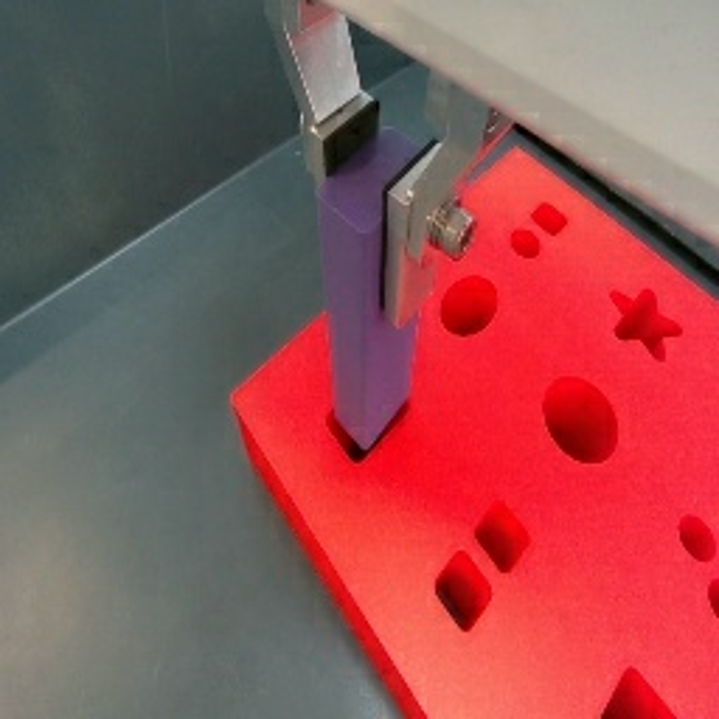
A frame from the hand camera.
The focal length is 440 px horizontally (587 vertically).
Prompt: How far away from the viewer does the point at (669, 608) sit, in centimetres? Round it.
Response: Roughly 17 centimetres from the viewpoint.

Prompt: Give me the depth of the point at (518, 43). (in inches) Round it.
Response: 3 inches from the camera.

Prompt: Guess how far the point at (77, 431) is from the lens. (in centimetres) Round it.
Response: It's 25 centimetres away.

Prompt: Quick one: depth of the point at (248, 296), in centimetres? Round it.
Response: I'd estimate 30 centimetres.

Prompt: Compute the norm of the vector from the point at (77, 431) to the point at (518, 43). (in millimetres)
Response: About 272 millimetres, straight-line.

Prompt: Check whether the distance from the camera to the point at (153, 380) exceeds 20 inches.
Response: No

